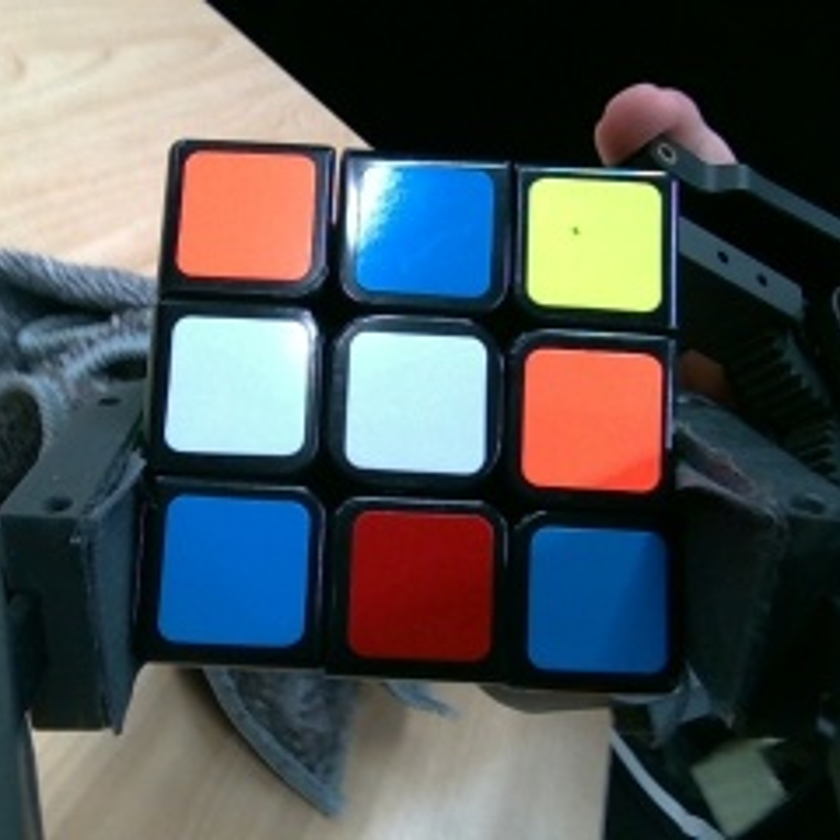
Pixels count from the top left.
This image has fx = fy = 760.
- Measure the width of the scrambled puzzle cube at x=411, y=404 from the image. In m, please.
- Maybe 0.058 m.
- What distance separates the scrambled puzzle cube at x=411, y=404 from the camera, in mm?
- The depth is 87 mm.
